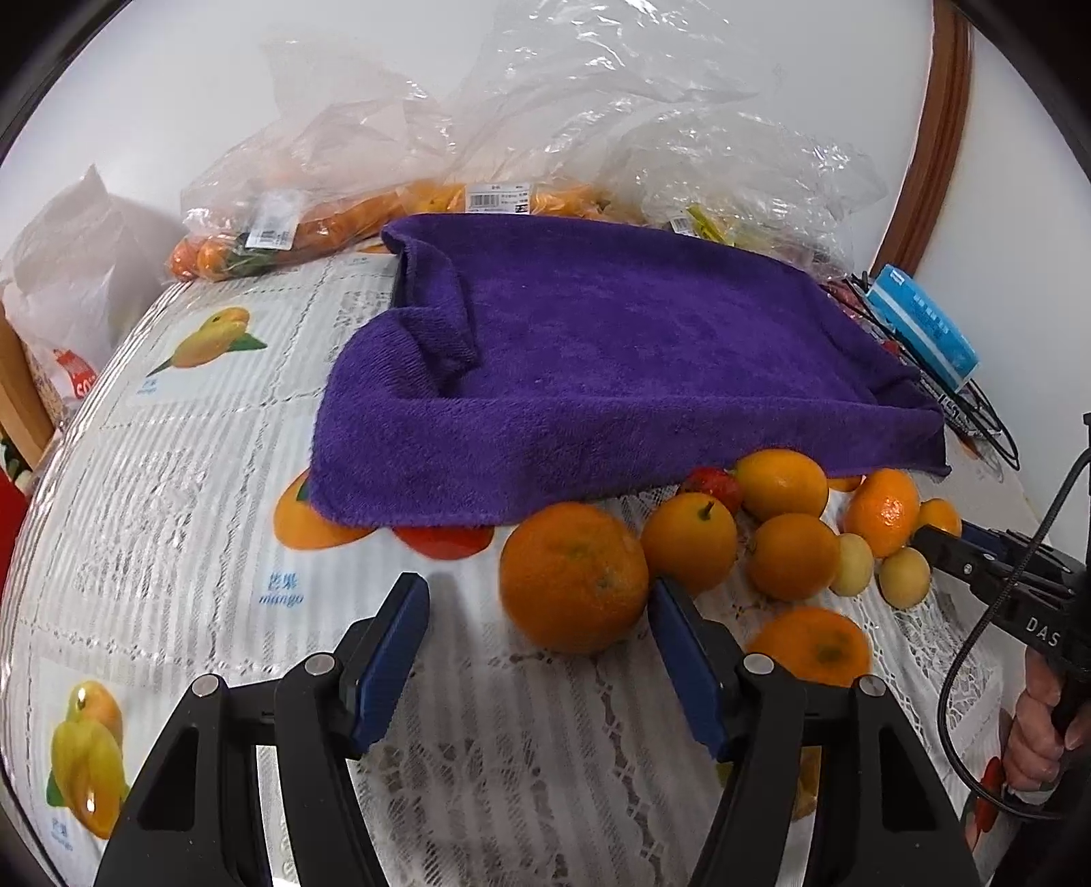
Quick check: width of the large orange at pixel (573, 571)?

It measures about 3.8 cm.

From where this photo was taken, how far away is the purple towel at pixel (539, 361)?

I'd say 19.7 cm.

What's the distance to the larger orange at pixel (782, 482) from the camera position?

Depth: 14.1 cm.

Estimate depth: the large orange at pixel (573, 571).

Maybe 9.6 cm.

